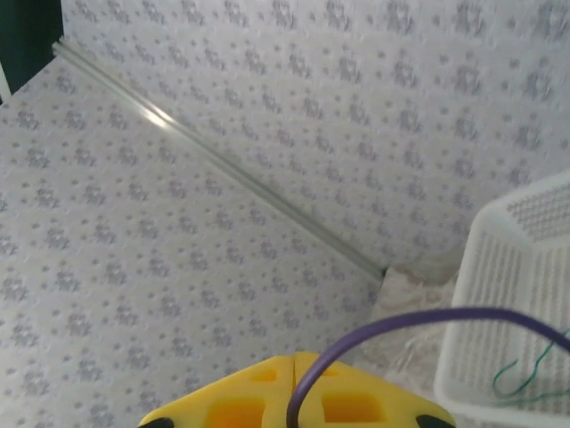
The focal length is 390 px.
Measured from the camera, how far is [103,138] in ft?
2.85

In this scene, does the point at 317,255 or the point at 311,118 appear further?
the point at 317,255

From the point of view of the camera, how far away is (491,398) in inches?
20.42

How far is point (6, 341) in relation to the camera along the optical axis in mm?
684

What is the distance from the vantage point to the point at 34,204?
770 mm

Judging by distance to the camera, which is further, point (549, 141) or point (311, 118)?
point (311, 118)

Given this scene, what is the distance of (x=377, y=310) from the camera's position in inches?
37.00

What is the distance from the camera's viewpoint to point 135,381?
75.1 centimetres

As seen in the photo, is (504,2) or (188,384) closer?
(504,2)

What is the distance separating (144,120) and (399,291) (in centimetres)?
72.1

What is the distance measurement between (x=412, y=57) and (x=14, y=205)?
2.491 ft

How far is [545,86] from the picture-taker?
1.655 ft

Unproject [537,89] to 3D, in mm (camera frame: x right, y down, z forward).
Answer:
(332, -163, 512)

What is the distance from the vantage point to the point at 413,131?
65.4cm

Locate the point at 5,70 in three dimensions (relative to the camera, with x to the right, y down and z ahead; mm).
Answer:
(-1844, -944, 2603)

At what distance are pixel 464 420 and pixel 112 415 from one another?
61.1cm

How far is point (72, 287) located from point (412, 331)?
2.228ft

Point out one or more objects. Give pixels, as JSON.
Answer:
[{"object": "bluish-purple cable", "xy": [417, 318]}]
